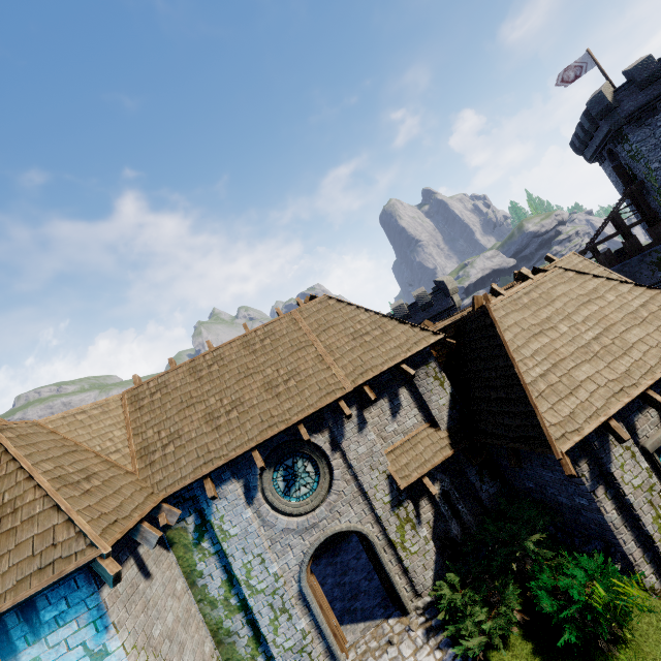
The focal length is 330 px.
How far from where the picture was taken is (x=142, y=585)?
6570mm

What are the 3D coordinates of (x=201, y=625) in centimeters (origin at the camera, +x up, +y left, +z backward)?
(-712, 310, -798)

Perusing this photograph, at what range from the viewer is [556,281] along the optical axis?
32.9 feet

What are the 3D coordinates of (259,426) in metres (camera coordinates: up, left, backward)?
(-2.59, 1.92, -8.95)

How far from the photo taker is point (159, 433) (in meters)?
9.16

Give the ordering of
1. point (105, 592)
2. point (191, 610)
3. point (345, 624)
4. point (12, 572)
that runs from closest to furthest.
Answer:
point (12, 572) < point (105, 592) < point (191, 610) < point (345, 624)

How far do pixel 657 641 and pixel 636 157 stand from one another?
33750mm

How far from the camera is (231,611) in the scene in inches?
324

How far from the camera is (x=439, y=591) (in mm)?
8906

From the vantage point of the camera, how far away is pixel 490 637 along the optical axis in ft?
23.7

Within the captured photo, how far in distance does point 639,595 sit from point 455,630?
3.71 m

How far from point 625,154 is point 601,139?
95.5 inches

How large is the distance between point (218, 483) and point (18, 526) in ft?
12.7

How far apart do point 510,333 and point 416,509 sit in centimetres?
566

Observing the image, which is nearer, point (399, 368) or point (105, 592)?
point (105, 592)

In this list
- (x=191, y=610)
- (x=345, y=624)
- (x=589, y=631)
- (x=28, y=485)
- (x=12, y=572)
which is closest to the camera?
(x=12, y=572)

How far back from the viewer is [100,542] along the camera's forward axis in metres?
5.21

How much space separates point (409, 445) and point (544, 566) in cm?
394

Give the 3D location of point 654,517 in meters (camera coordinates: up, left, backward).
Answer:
(-4.12, -7.11, -7.26)

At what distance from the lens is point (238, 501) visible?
857cm

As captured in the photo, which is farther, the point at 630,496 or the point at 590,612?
the point at 630,496

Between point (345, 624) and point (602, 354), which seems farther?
point (345, 624)

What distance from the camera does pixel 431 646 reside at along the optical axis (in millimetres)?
7766
